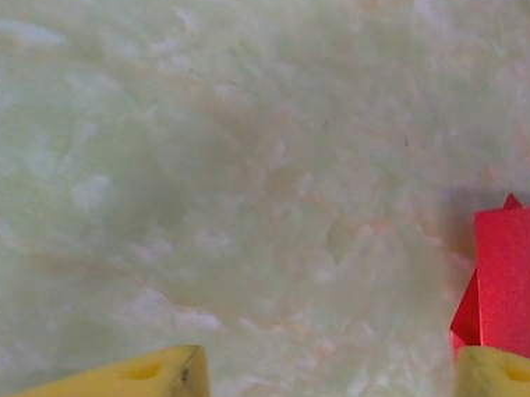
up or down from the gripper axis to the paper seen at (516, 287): Down.
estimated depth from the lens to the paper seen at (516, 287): 11in.
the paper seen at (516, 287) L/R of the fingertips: Right.
